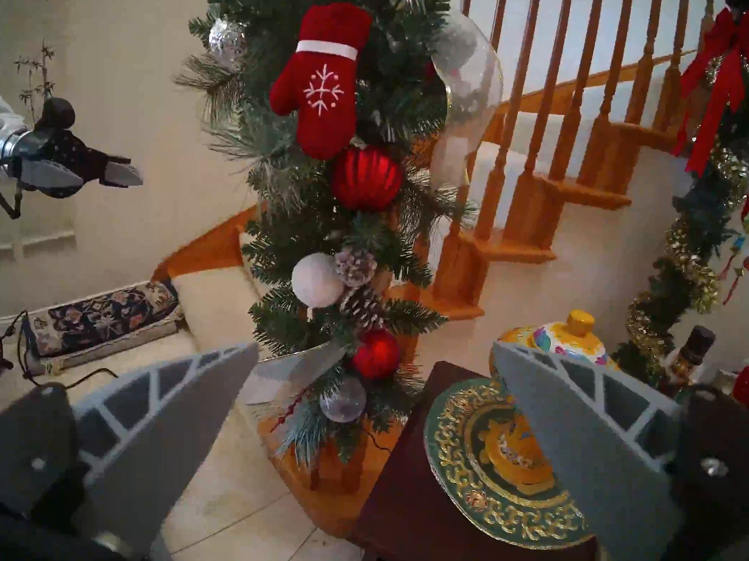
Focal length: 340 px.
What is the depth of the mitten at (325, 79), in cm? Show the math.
True size ≈ 6.0 cm
Opposite edges: (281, 73), (354, 84)
Size in the image = √((354 − 281)² + (84 − 73)²) = 74 px
Distance = focal length × true size / size in the image = 340 × 6.0 / 74 = 27.6 cm
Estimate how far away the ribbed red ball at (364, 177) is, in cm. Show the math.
True size ≈ 7.4 cm
Opposite edges: (331, 175), (402, 180)
Size in the image = √((402 − 331)² + (180 − 175)²) = 71 px
Distance = focal length × true size / size in the image = 340 × 7.4 / 71 = 35.4 cm
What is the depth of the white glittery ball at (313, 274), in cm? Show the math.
True size ≈ 6.6 cm
Opposite edges: (307, 256), (325, 306)
Size in the image = √((325 − 307)² + (306 − 256)²) = 53 px
Distance = focal length × true size / size in the image = 340 × 6.6 / 53 = 42.3 cm
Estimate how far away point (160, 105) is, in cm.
136.1
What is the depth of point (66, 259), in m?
1.317
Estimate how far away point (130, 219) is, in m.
1.462
